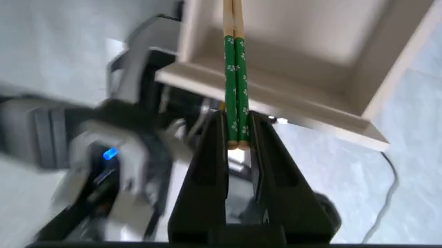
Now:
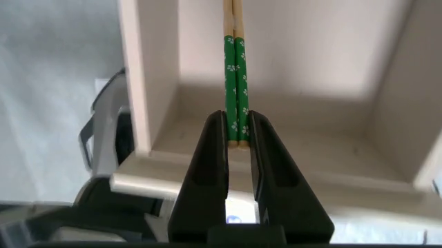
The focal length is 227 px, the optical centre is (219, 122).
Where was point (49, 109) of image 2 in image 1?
[77, 42]
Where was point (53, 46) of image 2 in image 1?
out of view
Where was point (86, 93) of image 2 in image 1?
[115, 34]
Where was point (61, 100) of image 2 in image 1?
[90, 36]
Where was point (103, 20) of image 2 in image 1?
out of view
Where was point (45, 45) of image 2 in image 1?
out of view
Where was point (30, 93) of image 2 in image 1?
[63, 24]
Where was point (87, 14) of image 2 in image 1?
out of view
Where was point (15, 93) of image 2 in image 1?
[49, 21]
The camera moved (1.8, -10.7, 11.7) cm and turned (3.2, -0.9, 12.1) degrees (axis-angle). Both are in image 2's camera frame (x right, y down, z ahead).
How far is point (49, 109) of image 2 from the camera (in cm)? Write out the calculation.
Same point in image 1: (77, 42)
Lens distortion: small
Corrected for the turn = (77, 42) rotated by (-3.2, 0.9, -12.1) degrees = (72, 87)
Disparity in x = 72 - 49 = 23 px
Pixels from centre = 72 - 219 = -147 px
Depth = (focal length · move right - pixels from centre · move ahead) / disparity = (227 · 1.8 - (-147) · 11.7) / 23 = (408.6 - (-1719.9)) / 23 = 2128.5 / 23 = 92.5 cm
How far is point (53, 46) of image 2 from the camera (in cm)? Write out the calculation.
Same point in image 1: out of view, so can't triangulate
Estimated depth ≈ 77.4 cm
